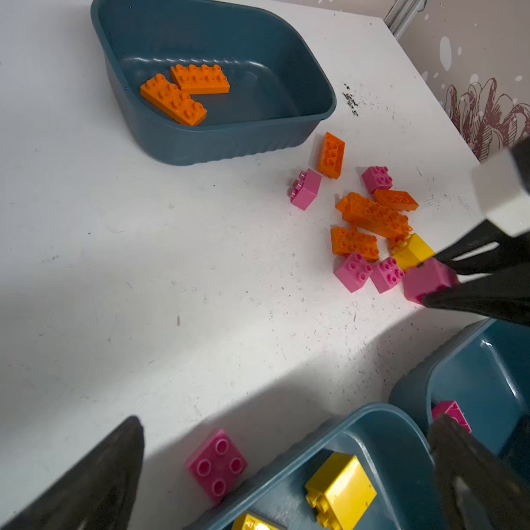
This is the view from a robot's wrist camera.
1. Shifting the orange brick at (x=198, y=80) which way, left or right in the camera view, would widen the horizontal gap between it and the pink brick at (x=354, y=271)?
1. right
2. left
2
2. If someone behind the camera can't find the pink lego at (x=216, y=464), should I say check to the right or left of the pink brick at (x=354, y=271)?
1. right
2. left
2
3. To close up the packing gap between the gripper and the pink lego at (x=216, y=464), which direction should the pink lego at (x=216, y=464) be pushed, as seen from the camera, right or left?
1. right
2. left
1
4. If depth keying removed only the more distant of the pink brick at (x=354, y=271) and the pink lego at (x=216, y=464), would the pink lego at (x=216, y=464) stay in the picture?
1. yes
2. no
1
